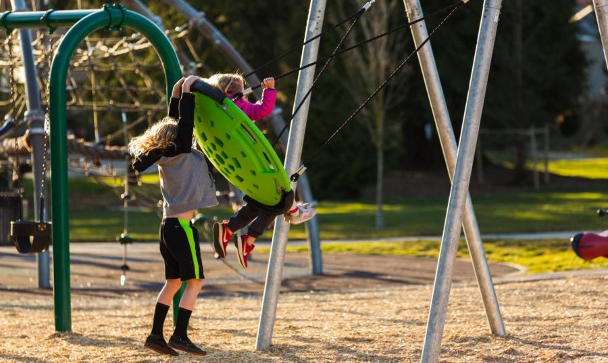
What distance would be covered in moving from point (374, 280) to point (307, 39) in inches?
381

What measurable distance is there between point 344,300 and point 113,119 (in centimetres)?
4569

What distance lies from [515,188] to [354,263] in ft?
108

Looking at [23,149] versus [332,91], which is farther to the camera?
[332,91]

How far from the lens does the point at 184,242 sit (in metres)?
10.2

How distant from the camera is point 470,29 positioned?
5694cm

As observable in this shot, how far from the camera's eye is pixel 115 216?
45969 millimetres

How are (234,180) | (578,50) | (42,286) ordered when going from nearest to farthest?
(234,180)
(42,286)
(578,50)

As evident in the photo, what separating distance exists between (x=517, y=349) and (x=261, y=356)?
1.65m

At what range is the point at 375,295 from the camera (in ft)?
58.8

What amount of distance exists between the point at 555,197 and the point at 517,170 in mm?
9286

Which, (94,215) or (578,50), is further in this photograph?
(578,50)

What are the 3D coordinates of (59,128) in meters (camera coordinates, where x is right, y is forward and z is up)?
(-1.80, 13.17, 0.39)

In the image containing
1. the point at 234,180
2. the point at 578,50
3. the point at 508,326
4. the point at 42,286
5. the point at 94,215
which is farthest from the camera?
the point at 578,50

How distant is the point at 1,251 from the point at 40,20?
16823 millimetres

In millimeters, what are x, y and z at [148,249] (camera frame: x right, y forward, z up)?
(-2554, 29484, -1124)

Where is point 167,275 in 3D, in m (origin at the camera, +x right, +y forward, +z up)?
(-0.80, 10.48, -0.55)

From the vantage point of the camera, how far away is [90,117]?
229 feet

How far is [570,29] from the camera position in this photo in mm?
58062

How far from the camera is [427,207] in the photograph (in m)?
46.3

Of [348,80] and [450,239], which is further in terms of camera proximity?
[348,80]

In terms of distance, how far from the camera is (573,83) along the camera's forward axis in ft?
192

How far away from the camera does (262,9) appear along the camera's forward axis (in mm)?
60406
